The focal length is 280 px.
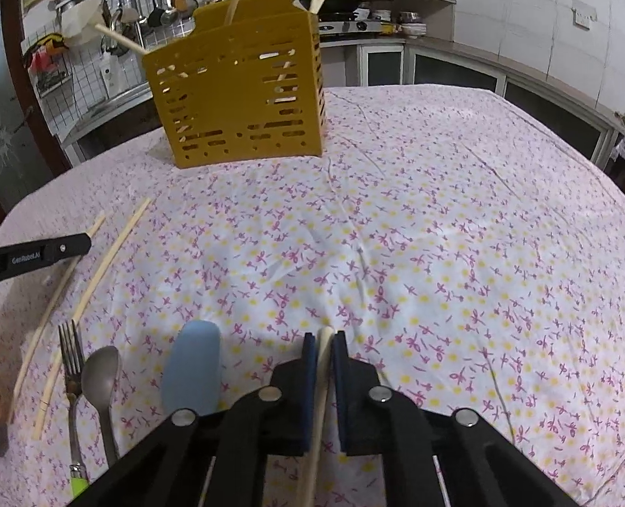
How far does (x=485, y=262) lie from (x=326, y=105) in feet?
0.90

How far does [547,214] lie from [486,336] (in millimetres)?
133

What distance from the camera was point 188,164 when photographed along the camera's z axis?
0.26m

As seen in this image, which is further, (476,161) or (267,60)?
(476,161)

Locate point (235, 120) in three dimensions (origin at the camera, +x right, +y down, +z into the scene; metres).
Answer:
(-0.069, -0.118, 0.223)

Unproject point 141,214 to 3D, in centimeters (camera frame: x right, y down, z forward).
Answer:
(-15.1, -3.6, 21.4)

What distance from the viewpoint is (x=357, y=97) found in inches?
13.23

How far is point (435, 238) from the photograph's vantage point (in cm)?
15.9

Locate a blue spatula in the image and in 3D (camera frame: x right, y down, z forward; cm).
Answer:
[194,373], at (-5.5, 5.4, 11.3)

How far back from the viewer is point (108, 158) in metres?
0.33

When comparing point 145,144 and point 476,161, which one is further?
point 145,144

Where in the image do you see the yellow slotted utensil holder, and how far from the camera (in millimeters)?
(240, 90), 202 millimeters

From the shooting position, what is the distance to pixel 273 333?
0.430 ft

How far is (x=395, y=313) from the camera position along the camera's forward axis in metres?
0.13

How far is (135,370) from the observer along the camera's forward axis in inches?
4.77

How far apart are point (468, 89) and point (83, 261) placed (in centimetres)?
59.2

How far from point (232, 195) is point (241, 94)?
3.48 inches

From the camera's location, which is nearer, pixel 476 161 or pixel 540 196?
pixel 540 196

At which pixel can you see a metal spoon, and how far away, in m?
[101,378], 0.116 m

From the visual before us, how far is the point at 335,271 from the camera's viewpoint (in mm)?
152

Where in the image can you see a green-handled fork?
(73, 364)
